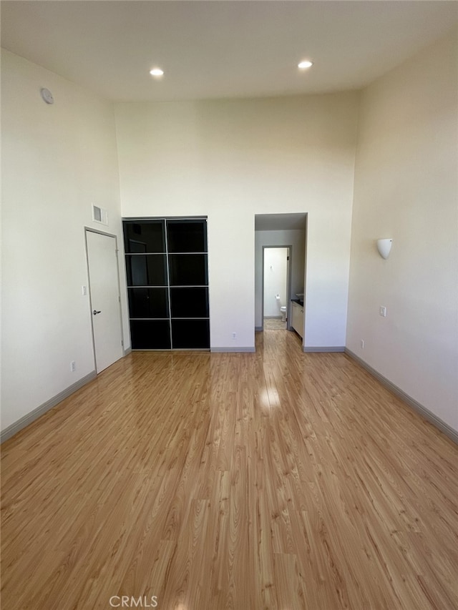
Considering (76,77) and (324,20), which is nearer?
(324,20)

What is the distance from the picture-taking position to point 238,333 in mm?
4777

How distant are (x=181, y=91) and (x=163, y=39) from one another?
120 cm

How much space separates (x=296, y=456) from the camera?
7.10 feet

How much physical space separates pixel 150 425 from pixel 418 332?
9.98 feet

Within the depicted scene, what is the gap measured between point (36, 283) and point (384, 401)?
164 inches

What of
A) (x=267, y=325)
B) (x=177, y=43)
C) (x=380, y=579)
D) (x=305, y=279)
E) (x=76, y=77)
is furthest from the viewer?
(x=267, y=325)

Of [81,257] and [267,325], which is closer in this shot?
[81,257]

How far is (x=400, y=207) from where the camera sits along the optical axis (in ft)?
10.0

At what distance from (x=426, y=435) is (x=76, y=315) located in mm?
4167

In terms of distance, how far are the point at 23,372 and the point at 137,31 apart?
11.8 ft

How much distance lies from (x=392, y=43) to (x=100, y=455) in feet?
16.4

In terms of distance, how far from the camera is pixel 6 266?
2.44 meters

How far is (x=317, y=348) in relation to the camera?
471 centimetres

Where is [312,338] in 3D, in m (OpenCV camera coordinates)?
(1.53, 0.62, 4.68)

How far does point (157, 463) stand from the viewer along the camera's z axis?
212 centimetres

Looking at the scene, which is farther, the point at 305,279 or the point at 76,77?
the point at 305,279

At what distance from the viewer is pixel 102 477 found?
199cm

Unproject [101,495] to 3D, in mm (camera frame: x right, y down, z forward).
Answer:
(-911, 1363, 1817)

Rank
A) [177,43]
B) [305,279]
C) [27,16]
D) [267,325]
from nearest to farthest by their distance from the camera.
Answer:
[27,16] → [177,43] → [305,279] → [267,325]

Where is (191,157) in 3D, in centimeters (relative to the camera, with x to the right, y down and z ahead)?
(-64, -252, 435)

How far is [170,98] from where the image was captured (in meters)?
3.99

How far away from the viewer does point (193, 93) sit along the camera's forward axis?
150 inches
